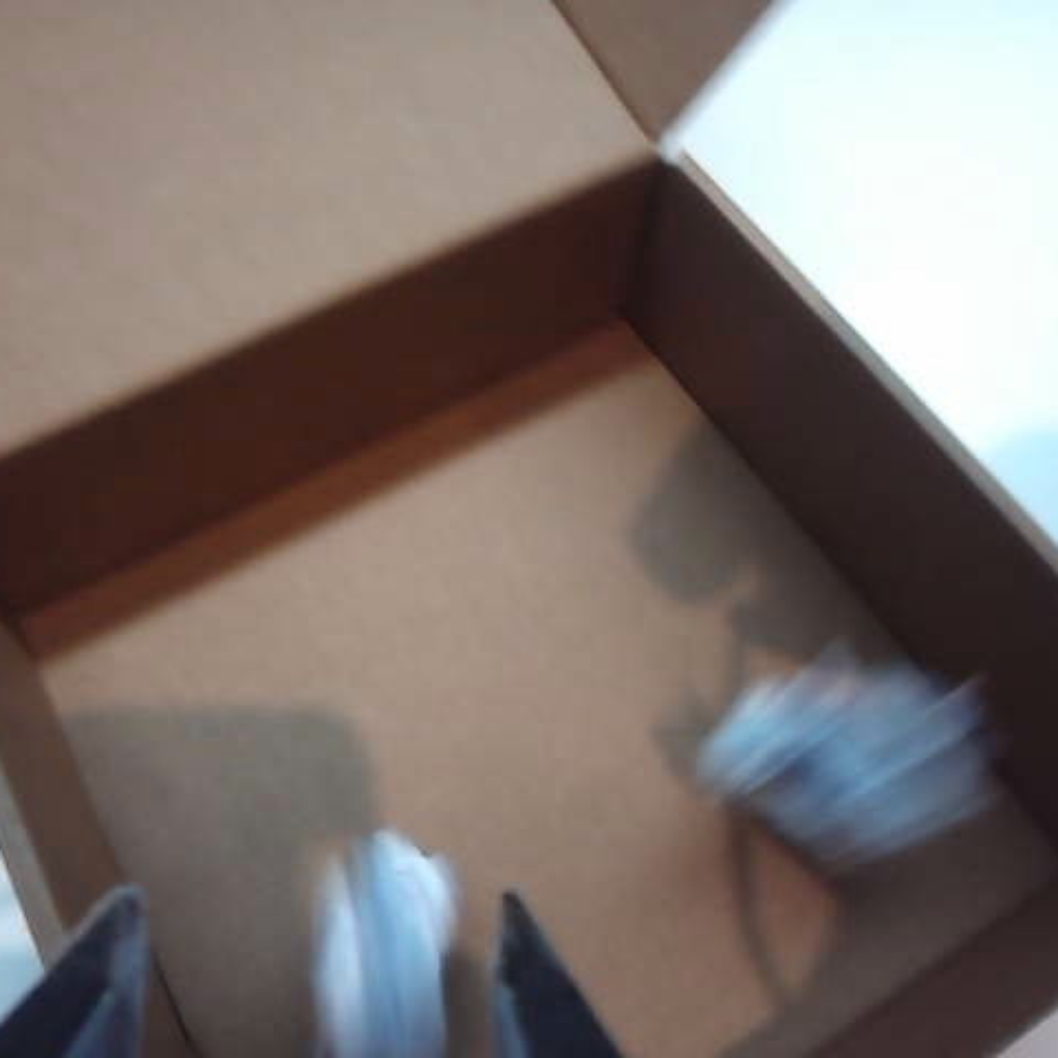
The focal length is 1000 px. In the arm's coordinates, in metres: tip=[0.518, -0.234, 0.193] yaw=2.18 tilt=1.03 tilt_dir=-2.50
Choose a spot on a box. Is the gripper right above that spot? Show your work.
Box: pixel (360, 441)
Where the gripper would land: (393, 1026)
Gap right in the picture ≈ -0.015 m
Gap up in the picture ≈ 0.150 m
Picture right, in the arm's axes = (cos(yaw), sin(yaw)) = (cos(2.18), sin(2.18)) = (-0.572, 0.820)
Picture up, in the arm's axes = (-sin(yaw), cos(yaw)) = (-0.820, -0.572)
Move = gap right × picture right + gap up × picture up = -0.015 × (-0.572, 0.820) + 0.150 × (-0.820, -0.572) = (-0.114, -0.098) m
New position = tip + move = (0.518, -0.234) + (-0.114, -0.098) = (0.404, -0.332) m
Distance to move = √((-0.114)² + (-0.098)²) = 0.150 m
Lined up (within 0.02 m)? 0.150 ≥ 0.02, so no
